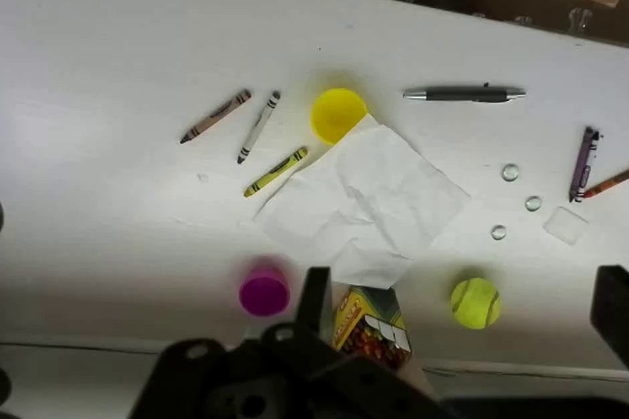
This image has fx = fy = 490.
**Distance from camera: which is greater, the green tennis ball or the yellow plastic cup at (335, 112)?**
The green tennis ball.

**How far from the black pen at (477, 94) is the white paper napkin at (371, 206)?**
174 millimetres.

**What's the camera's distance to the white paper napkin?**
581 millimetres.

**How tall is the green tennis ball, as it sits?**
35 millimetres.

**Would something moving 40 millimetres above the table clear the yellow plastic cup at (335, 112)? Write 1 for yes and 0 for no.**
1

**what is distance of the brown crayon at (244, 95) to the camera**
514 millimetres.

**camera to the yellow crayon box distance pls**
552 millimetres.

